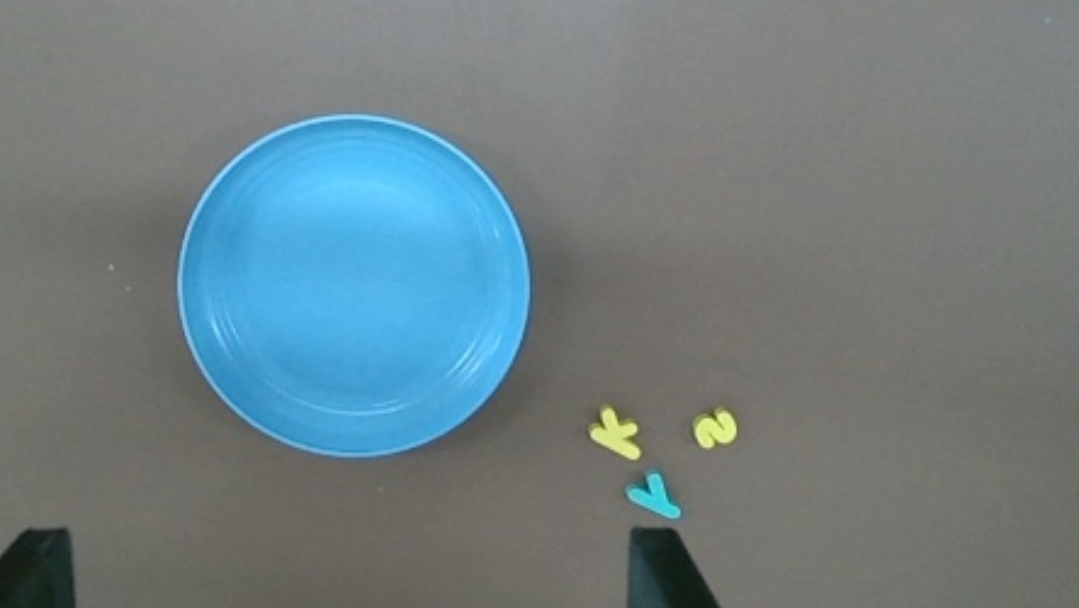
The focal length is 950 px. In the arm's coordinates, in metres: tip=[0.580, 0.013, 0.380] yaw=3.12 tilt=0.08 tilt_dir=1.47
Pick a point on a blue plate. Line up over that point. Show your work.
Blue plate: at (353, 268)
Going straight down, the gripper lands at: (400, 186)
Gap right in the image ≈ -0.028 m
Gap up in the image ≈ -0.048 m
Image right, in the arm's axes = (cos(yaw), sin(yaw)) = (cos(3.12), sin(3.12)) = (-1.000, 0.022)
Image up, in the arm's axes = (-sin(yaw), cos(yaw)) = (-0.022, -1.000)
Move = gap right × image right + gap up × image up = -0.028 × (-1.000, 0.022) + (-0.048) × (-0.022, -1.000) = (0.029, 0.047) m
Target = tip + move = (0.580, 0.013) + (0.029, 0.047) = (0.609, 0.060) m
Distance to move = √(0.029² + 0.047²) = 0.055 m
Lined up before the move (within 0.02 m)? 0.055 ≥ 0.02, so no
